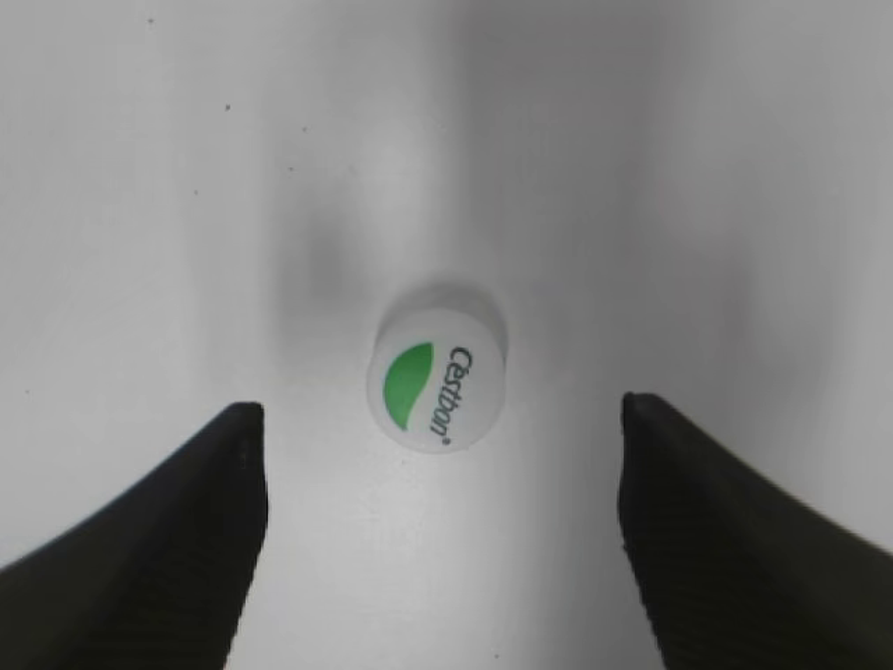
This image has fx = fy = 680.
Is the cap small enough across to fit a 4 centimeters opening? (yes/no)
Yes
